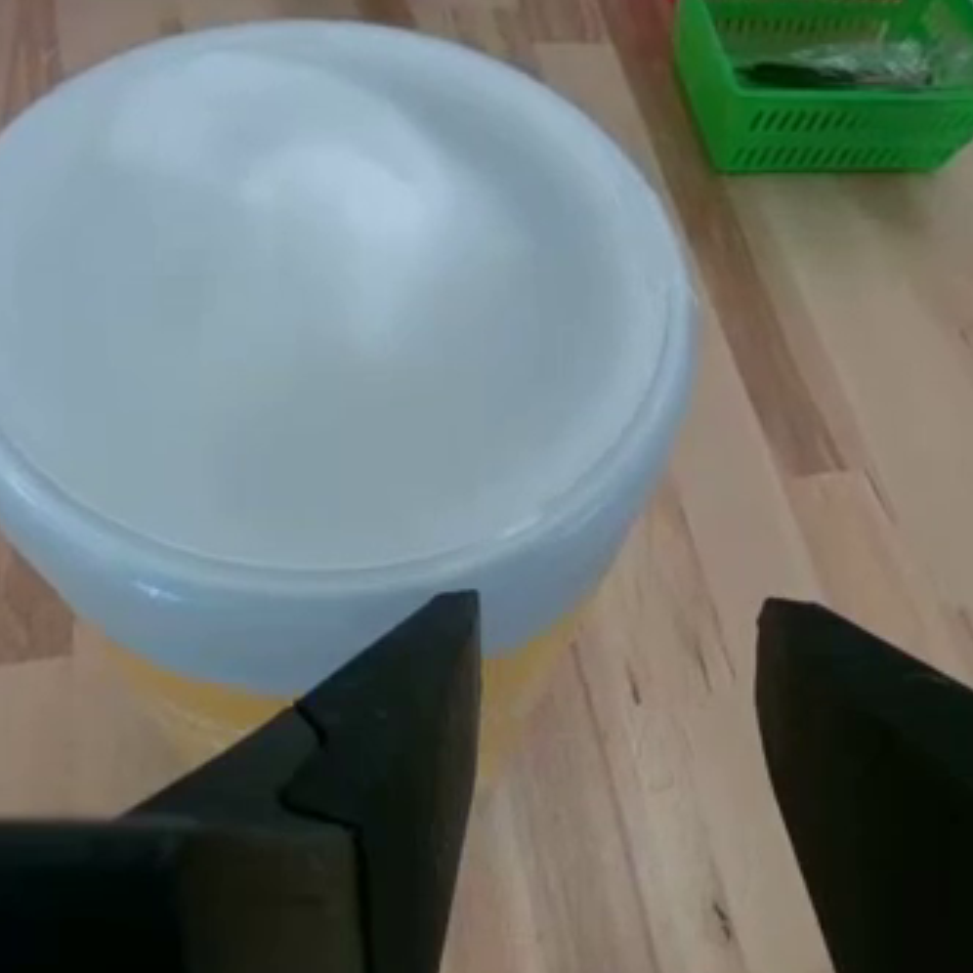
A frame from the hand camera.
Operator: quick one: wrist camera frame, up or down for the fingers to point at the cup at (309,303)
Tell me briefly.
Robot: The gripper should go up.
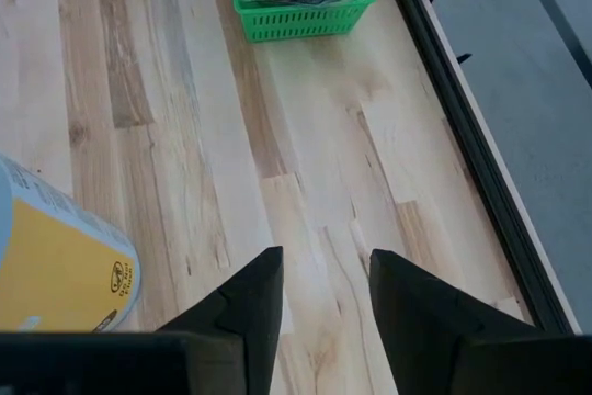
Operator: quick one: wrist camera frame, up or down for the fingers to point at the green tray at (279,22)
Tell me briefly.
Robot: The gripper should go up.
